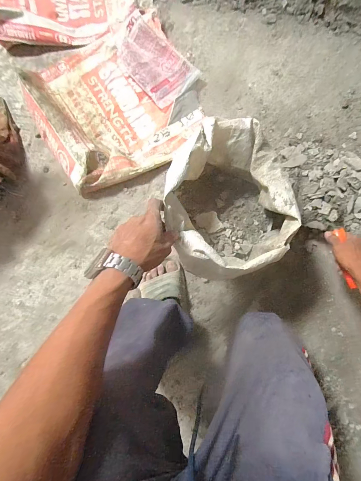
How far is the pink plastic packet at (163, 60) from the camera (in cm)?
72.2
